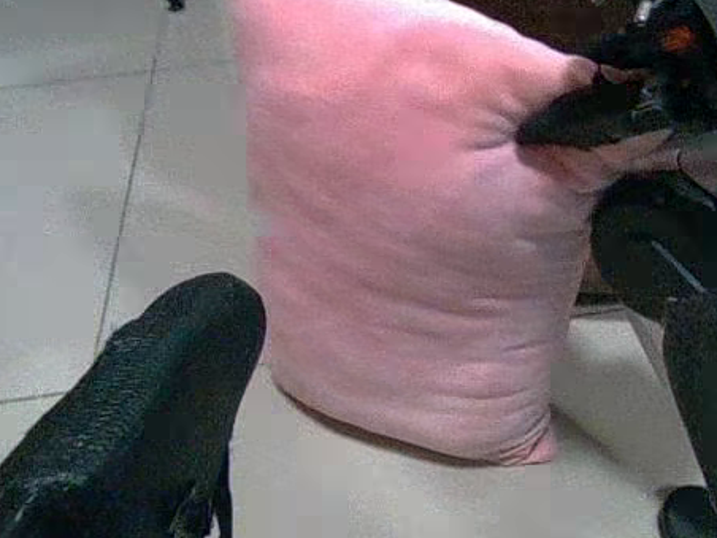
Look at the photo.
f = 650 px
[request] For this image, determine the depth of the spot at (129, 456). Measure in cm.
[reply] That's 6.5cm.
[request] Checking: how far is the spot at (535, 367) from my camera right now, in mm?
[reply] 472mm or so.
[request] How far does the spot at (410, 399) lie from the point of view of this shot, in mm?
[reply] I'd estimate 511mm.
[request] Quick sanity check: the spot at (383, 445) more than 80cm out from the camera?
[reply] no
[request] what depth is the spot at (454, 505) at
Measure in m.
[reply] Its depth is about 0.542m.
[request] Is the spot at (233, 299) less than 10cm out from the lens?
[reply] yes
